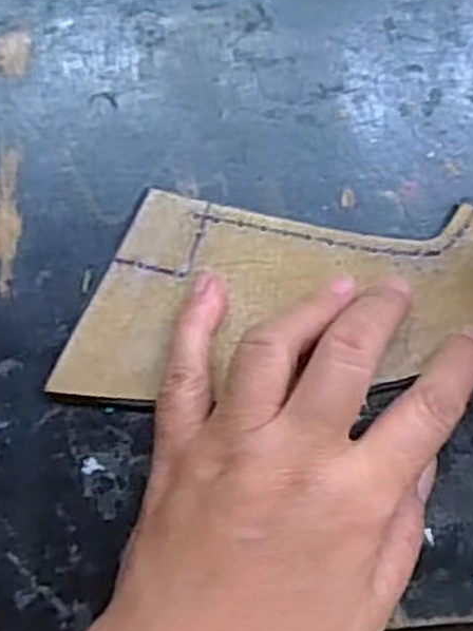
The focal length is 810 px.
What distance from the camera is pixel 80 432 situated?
279 millimetres

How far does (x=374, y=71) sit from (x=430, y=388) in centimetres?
12.2

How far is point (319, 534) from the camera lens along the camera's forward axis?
0.768ft

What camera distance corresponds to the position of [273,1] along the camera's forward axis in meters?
0.295

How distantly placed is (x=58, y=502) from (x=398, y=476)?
4.46 inches

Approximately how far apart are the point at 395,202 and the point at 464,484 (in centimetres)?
10.6

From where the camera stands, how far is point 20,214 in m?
0.282

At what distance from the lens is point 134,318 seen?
0.913ft

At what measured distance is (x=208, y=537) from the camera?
237 millimetres

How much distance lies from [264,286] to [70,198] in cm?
7.3

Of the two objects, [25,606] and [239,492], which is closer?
[239,492]

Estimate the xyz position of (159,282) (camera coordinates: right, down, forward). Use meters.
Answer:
(-0.026, -0.012, 0.280)

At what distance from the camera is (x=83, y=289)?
0.281m

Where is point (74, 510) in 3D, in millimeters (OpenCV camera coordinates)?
(-54, 65, 277)

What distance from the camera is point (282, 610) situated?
0.752 ft

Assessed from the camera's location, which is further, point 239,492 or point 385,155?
point 385,155

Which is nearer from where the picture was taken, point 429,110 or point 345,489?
point 345,489

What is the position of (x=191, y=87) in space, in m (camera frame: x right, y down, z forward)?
(-0.016, -0.082, 0.290)

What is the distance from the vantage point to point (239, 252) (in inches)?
11.16

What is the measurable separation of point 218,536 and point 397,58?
0.183 meters
